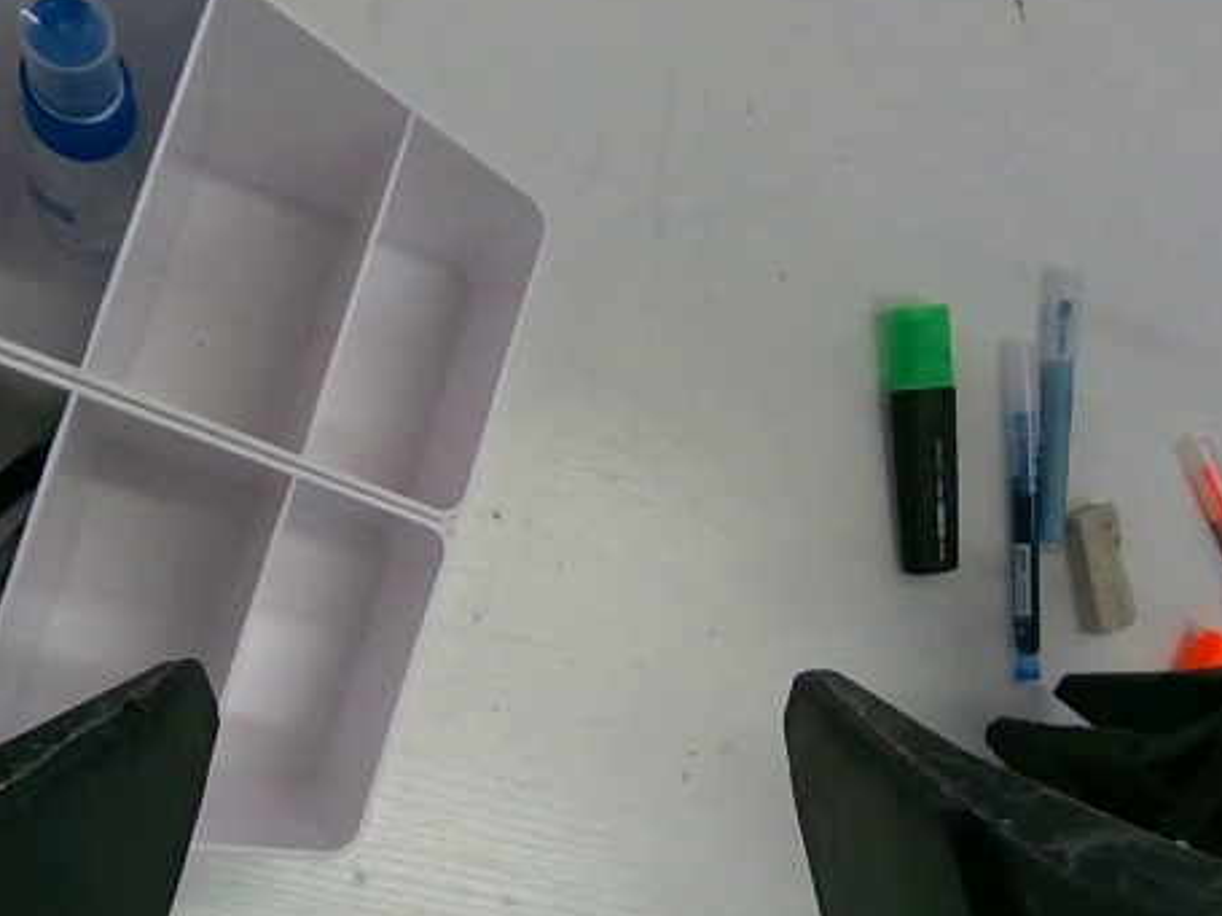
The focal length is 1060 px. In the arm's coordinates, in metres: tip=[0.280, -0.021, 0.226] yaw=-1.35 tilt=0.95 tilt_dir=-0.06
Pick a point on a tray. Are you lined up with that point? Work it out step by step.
Tray: at (482, 361)
Where the gripper would land if lowered straight down: (285, 628)
Offset right in the picture: about 0.051 m
Offset up in the picture: about 0.083 m
Picture right, in the arm's axes = (cos(yaw), sin(yaw)) = (cos(-1.35), sin(-1.35)) = (0.219, -0.976)
Picture up, in the arm's axes = (-sin(yaw), cos(yaw)) = (0.976, 0.219)
Move = offset right * picture right + offset up * picture up = 0.051 * (0.219, -0.976) + 0.083 * (0.976, 0.219) = (0.092, -0.032) m
Goal = tip + move = (0.280, -0.021) + (0.092, -0.032) = (0.372, -0.053) m
Length of the move = sqrt(0.092^2 + (-0.032)^2) = 0.097 m
Lined up (within 0.02 m)? 0.097 >= 0.02, so no
